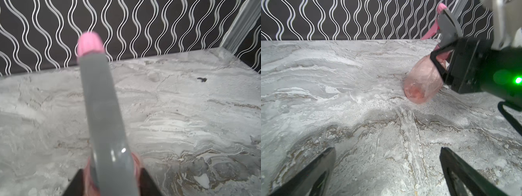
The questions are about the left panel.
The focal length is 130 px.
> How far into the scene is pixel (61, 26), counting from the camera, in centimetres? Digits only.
31.9
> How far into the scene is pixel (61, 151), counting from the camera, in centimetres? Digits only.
21.2
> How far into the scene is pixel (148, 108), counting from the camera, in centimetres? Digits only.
29.3
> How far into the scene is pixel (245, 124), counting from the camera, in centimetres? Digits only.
29.2
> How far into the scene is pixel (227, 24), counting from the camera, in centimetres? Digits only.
47.2
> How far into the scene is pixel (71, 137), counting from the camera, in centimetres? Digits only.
23.0
